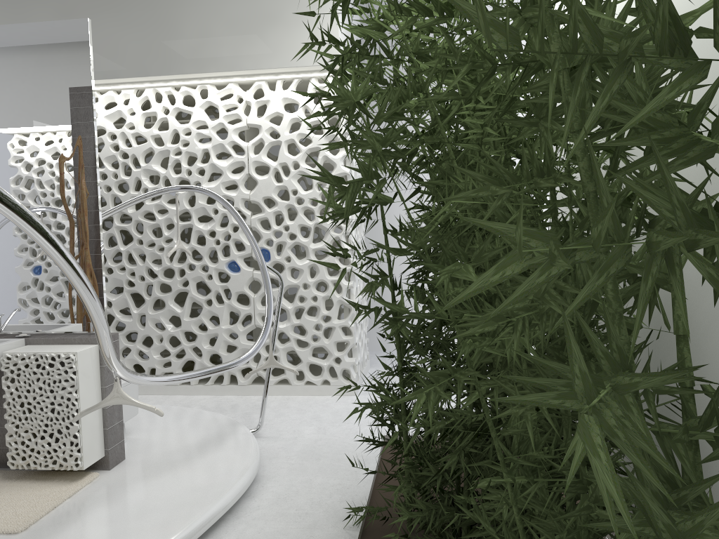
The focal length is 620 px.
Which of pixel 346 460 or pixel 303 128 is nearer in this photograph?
pixel 346 460

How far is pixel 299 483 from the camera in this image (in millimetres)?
4017

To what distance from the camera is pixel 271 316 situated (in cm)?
457

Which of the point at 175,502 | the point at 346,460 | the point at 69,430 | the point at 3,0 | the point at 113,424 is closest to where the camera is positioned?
the point at 175,502

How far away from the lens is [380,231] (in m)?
8.28

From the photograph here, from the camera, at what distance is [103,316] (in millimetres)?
2481

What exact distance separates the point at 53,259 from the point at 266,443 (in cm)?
310

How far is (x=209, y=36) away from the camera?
5.69 meters

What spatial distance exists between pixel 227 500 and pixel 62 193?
2189 millimetres

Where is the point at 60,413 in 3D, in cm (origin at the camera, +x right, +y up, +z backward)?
(-176, -85, -367)

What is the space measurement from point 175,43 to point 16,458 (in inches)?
150

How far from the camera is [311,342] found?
617 cm

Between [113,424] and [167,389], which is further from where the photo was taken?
[167,389]

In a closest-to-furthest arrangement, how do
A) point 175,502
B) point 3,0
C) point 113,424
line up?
point 175,502
point 113,424
point 3,0

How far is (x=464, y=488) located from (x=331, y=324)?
3.50 metres

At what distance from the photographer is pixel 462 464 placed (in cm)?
248

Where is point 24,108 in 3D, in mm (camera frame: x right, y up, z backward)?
(-2148, 1033, -3990)

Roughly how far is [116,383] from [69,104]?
1.99 metres

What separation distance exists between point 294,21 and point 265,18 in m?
0.27

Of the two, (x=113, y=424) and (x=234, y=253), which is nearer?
(x=113, y=424)

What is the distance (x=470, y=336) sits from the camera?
124cm

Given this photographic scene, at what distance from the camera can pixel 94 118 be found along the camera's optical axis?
3.94 metres

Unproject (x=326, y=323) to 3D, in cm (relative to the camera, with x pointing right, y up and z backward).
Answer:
(-33, -54, -615)
